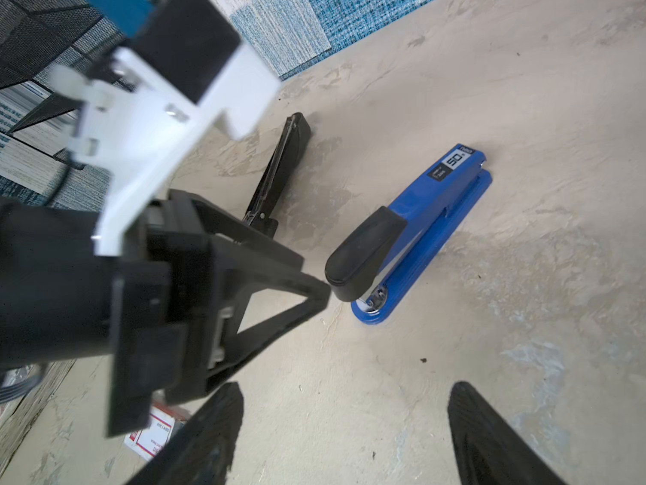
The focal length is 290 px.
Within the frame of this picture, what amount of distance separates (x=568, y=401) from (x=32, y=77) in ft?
2.902

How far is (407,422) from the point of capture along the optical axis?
0.192 meters

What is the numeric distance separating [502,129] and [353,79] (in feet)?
0.735

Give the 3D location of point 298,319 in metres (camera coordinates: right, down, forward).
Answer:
(-0.013, 0.040, 0.164)

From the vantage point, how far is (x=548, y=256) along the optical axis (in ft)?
0.602

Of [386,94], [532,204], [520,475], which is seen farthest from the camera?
[386,94]

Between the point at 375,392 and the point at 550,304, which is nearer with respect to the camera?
the point at 550,304

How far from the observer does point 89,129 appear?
11.2 centimetres

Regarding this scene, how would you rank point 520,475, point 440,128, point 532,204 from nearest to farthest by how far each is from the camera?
point 520,475
point 532,204
point 440,128

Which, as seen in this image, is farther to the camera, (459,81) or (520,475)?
(459,81)

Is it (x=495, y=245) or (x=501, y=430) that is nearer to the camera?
(x=501, y=430)

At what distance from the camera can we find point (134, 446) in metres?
0.311

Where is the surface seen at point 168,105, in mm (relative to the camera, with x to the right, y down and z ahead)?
(-55, -46, 108)

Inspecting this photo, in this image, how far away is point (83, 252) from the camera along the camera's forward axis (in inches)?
4.50

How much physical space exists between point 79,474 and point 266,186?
0.376 m

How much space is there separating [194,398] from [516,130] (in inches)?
11.17

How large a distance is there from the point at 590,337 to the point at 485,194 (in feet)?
0.371

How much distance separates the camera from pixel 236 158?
1.565ft

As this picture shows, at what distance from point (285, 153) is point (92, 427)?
15.60 inches

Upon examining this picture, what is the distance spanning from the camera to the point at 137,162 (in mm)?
115

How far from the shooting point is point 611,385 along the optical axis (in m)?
0.145

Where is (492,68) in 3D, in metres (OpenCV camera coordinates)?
(0.168, -0.161, 0.270)

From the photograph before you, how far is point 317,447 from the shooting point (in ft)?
0.720
